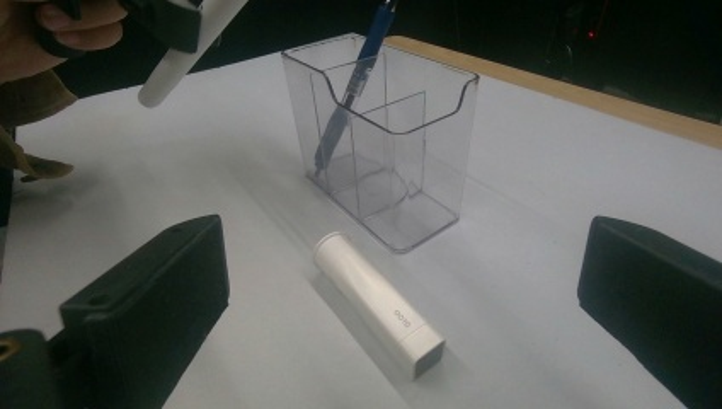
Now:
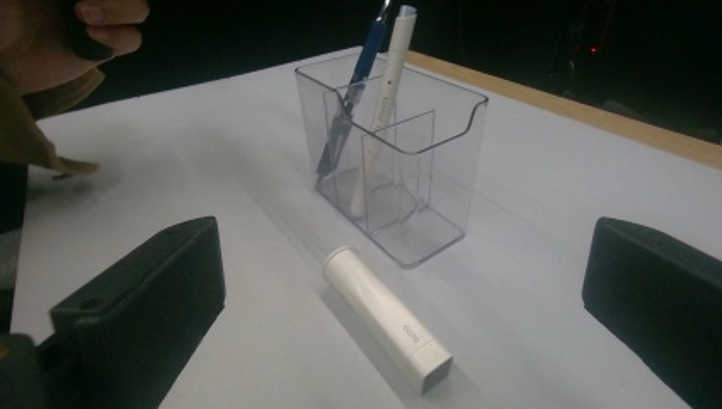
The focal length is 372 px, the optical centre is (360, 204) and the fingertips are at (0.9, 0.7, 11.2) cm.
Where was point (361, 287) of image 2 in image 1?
[352, 273]
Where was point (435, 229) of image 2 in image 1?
[427, 213]
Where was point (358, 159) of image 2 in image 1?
[348, 144]
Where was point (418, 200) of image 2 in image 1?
[409, 184]
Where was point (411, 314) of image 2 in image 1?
[402, 299]
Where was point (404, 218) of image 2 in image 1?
[396, 204]
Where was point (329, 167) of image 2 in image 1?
[319, 153]
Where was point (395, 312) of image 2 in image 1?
[387, 298]
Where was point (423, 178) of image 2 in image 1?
[414, 161]
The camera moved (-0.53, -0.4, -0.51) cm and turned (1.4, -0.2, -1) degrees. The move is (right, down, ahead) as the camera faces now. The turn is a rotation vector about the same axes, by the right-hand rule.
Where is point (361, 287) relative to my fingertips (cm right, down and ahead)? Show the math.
In image 1: (352, 273)
Lens distortion: small
Corrected for the turn = (352, 273) rotated by (-1.4, 0.2, 1) degrees = (352, 282)
Shift in x = 352 - 361 = -9 px, too small to triangulate
Depth by eye ≈ 20.2 cm
Right of the camera = (x - centre x) * depth / focal length = (361 - 360) * 20.2 / 372 = 0.1 cm
Down from the camera = (y - centre y) * depth / focal length = (287 - 204) * 20.2 / 372 = 4.5 cm
Offset = (right, down, depth) - fingertips = (0.1, 4.5, 20.2) - (0.9, 0.7, 11.2) = (-0.8, 3.8, 9.0) cm
Between the fingers? no
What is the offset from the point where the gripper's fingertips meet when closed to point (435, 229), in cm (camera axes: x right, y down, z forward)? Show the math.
In image 1: (427, 213)
Lens distortion: small
Corrected for the turn = (427, 213) rotated by (-1.4, 0.2, 1) degrees = (428, 223)
Shift in x = 428 - 435 = -7 px, too small to triangulate
Depth by eye ≈ 23.7 cm
Right of the camera = (x - centre x) * depth / focal length = (435 - 360) * 23.7 / 372 = 4.8 cm
Down from the camera = (y - centre y) * depth / focal length = (229 - 204) * 23.7 / 372 = 1.6 cm
Offset = (right, down, depth) - fingertips = (4.8, 1.6, 23.7) - (0.9, 0.7, 11.2) = (3.9, 0.9, 12.5) cm
Between the fingers? no
